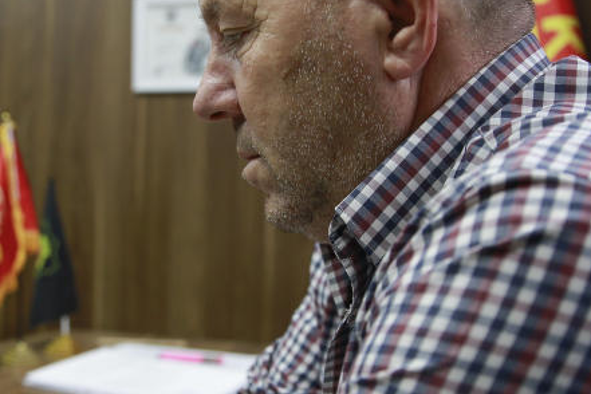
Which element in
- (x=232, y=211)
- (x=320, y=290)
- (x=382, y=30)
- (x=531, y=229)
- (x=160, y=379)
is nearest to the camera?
(x=531, y=229)

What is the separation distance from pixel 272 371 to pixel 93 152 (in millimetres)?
1588

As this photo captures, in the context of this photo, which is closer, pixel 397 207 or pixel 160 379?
pixel 397 207

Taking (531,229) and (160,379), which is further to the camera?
(160,379)

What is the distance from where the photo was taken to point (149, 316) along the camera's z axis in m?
2.43

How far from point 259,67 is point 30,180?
1900mm

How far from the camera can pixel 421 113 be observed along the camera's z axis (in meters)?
0.72

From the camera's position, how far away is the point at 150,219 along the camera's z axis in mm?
2410

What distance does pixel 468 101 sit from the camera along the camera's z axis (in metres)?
0.69

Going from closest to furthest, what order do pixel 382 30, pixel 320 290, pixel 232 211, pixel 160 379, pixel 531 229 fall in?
pixel 531 229
pixel 382 30
pixel 320 290
pixel 160 379
pixel 232 211

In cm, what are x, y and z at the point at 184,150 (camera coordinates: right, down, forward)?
(-33, -14, 238)

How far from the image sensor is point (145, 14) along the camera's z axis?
237cm

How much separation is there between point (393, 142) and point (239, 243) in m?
1.66

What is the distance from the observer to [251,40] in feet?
2.43

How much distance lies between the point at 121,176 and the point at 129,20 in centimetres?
46

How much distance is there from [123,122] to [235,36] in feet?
5.61

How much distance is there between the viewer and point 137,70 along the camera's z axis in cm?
238

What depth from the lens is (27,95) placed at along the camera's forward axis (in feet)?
8.08

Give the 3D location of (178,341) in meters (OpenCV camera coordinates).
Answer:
(-0.28, 0.34, 1.92)

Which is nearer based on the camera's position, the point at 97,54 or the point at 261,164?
the point at 261,164

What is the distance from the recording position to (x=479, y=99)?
695 millimetres

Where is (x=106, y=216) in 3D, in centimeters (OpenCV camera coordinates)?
(-57, 6, 243)

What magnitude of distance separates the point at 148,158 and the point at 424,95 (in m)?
1.77
